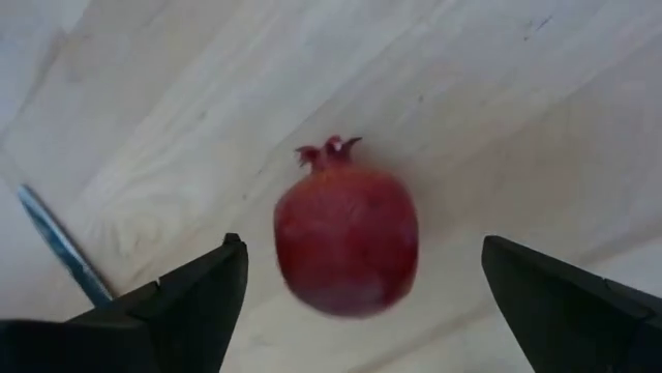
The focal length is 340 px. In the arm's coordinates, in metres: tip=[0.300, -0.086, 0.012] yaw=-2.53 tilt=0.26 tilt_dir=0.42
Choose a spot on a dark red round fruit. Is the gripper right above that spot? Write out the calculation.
Dark red round fruit: at (347, 223)
Where the gripper would land: (364, 248)
Gap right in the image ≈ -0.002 m
Gap up in the image ≈ 0.016 m
Image right, in the arm's axes = (cos(yaw), sin(yaw)) = (cos(-2.53), sin(-2.53)) = (-0.819, -0.574)
Image up, in the arm's axes = (-sin(yaw), cos(yaw)) = (0.574, -0.819)
Move = gap right · image right + gap up · image up = -0.002 · (-0.819, -0.574) + 0.016 · (0.574, -0.819) = (0.011, -0.012) m
Target = tip + move = (0.300, -0.086) + (0.011, -0.012) = (0.311, -0.098) m
Length of the move = √(0.011² + (-0.012)²) = 0.016 m
Lined up (within 0.02 m)? 0.016 < 0.02, so yes
